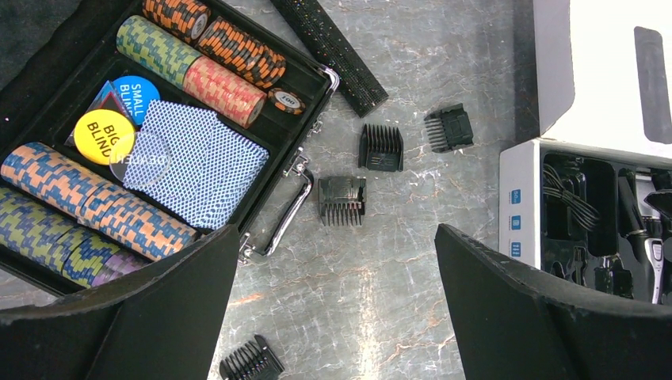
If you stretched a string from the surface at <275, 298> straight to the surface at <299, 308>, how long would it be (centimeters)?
2.7 centimeters
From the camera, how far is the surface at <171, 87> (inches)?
12.8 inches
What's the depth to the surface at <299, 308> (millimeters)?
346 millimeters
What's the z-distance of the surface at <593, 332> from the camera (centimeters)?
5.8 centimeters
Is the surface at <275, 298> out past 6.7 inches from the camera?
Yes
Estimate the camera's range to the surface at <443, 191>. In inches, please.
15.6 inches
